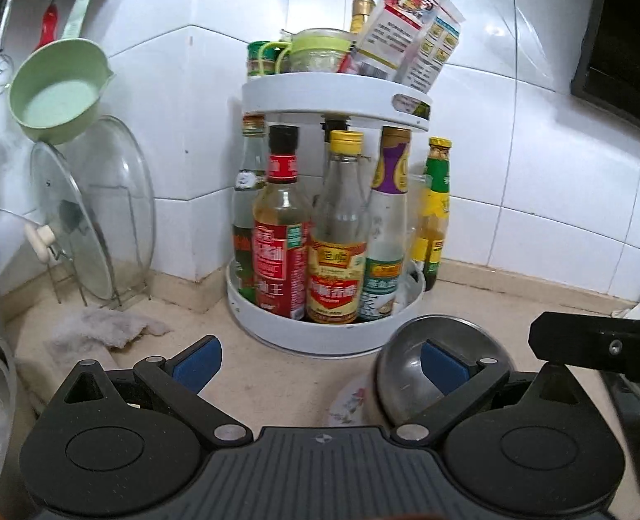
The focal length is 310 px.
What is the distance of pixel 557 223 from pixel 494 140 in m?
0.207

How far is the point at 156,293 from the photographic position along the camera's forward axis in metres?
0.469

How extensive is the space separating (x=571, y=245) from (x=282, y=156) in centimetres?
58.1

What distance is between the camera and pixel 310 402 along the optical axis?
12.10 inches

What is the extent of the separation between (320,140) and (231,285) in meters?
0.339

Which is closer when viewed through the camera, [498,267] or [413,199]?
[413,199]

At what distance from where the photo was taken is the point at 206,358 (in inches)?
4.66

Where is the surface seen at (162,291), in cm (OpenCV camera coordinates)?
(-26.2, 5.1, 46.4)

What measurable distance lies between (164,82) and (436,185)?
0.441m

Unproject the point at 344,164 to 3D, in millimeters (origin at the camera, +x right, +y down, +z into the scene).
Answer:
(24, -95, 296)

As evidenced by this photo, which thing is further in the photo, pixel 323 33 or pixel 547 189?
pixel 547 189

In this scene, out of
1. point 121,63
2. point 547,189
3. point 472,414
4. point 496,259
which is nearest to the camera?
point 472,414

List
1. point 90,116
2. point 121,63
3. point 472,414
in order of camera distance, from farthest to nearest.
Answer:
point 121,63, point 90,116, point 472,414

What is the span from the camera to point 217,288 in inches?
18.62

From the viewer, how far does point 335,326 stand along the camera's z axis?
34.1 cm

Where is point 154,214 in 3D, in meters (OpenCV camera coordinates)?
(-0.229, -0.065, 0.381)

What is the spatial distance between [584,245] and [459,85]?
1.337ft

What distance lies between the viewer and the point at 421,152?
0.523m

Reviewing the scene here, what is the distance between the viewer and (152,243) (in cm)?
39.7

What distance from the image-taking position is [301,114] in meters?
0.290

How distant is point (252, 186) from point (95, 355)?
29.4 centimetres

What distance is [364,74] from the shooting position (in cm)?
26.6
